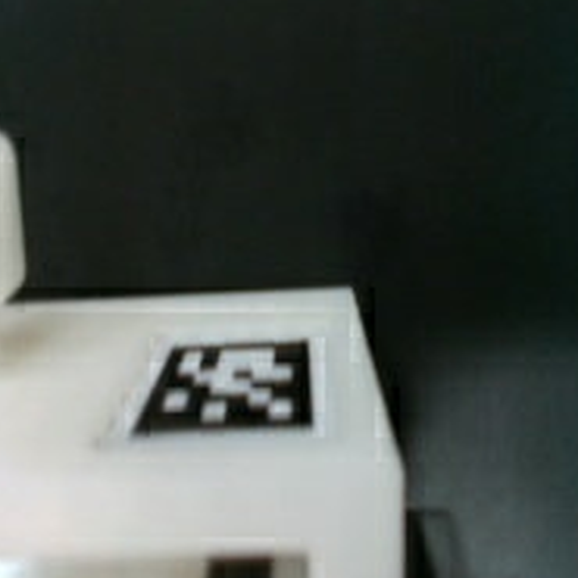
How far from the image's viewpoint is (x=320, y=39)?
0.271 ft

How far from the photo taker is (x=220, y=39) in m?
0.083

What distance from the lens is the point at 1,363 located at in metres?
0.067

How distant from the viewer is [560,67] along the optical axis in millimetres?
83

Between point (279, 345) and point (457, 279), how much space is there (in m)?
0.037

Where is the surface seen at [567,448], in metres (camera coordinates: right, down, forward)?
(0.052, 0.017, 0.093)

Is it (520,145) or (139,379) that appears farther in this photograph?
(520,145)

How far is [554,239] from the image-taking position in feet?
0.286

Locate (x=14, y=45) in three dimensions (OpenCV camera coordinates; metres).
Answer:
(-0.047, -0.024, 0.084)

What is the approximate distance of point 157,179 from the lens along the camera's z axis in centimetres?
8.7

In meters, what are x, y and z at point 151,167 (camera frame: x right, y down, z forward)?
(-0.024, -0.012, 0.087)

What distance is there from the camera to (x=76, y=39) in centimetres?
8.4

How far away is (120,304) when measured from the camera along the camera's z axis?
8.8 cm

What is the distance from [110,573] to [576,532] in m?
0.089

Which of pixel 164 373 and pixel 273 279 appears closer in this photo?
pixel 164 373

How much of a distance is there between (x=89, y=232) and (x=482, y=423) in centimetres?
7.5

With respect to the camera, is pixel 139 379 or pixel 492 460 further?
pixel 492 460

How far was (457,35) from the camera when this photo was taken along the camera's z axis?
0.082m

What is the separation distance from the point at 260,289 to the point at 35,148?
1.66 inches

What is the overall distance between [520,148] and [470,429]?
0.030m
